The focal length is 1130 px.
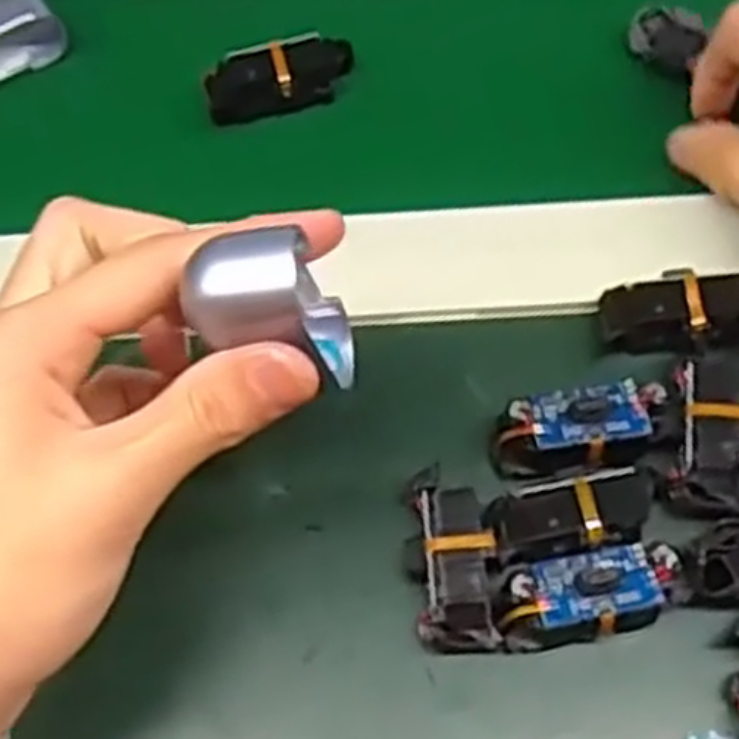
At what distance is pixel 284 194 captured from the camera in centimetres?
91.7

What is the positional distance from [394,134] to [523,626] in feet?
2.119

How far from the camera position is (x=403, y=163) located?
904 mm

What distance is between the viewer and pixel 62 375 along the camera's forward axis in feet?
0.851

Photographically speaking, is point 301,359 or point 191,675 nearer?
point 301,359

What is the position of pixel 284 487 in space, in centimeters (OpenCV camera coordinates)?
(-2.7, 3.7, 35.4)

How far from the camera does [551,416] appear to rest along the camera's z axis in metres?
0.335

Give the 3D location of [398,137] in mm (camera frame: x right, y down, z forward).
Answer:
(24, -185, 907)

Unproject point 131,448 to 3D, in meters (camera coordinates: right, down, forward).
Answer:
(-0.053, 0.018, 0.252)

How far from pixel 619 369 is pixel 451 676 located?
112mm

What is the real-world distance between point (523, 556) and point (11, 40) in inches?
10.60

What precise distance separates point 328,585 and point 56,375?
0.377 ft

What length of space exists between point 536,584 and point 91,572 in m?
0.125

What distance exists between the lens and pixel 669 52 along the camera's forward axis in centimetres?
41.5

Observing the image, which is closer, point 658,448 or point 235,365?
point 235,365

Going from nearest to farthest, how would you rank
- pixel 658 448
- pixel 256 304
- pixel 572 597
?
pixel 256 304
pixel 572 597
pixel 658 448

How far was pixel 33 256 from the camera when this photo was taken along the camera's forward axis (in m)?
0.289

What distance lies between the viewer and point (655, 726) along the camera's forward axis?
31.3 centimetres

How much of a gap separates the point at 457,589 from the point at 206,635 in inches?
2.97

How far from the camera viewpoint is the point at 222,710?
322mm

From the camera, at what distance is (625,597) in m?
0.312

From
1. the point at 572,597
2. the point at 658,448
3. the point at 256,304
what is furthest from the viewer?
the point at 658,448

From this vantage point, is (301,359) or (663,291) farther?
(663,291)
